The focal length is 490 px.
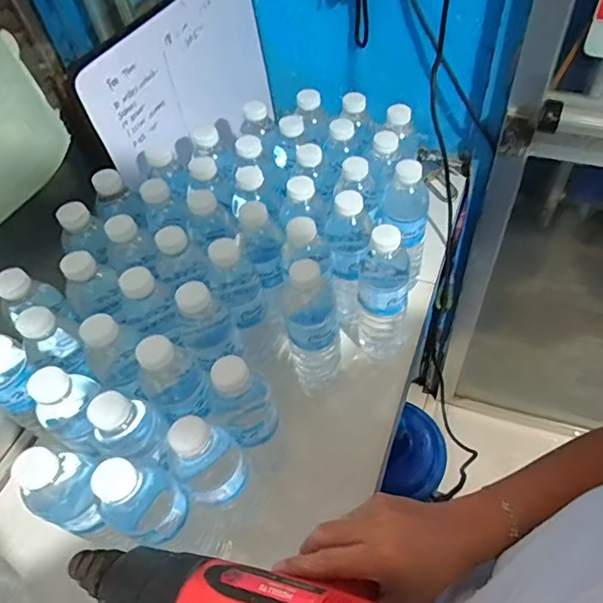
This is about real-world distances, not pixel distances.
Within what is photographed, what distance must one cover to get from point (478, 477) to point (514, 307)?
2.119 feet

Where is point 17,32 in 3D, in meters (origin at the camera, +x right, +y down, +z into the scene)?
(-0.425, -0.406, 0.826)

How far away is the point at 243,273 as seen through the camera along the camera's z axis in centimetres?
55.9

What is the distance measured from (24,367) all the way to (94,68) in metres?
0.344

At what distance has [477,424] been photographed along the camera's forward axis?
4.797 feet

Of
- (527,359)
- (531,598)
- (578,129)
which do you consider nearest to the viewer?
(531,598)

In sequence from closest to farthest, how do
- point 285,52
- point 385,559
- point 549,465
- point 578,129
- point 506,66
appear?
point 385,559, point 549,465, point 578,129, point 506,66, point 285,52

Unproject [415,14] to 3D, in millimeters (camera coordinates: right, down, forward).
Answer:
(175, -431, 752)

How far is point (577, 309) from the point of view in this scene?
172.8 centimetres

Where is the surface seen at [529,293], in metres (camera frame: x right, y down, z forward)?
(0.858, -0.030, 1.761)

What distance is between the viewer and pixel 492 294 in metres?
1.750

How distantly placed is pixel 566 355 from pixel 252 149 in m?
1.484

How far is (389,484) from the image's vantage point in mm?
1023

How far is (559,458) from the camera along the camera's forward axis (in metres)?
0.406

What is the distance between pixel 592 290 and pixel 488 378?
0.598 meters

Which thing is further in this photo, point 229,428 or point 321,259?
point 321,259

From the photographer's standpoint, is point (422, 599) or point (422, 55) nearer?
point (422, 599)

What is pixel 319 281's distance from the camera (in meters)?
0.507

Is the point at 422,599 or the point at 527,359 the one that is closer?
the point at 422,599

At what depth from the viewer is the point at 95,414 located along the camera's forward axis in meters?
0.425

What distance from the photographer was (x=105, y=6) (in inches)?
27.45

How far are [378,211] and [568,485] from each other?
392mm

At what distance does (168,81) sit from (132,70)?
0.068 metres
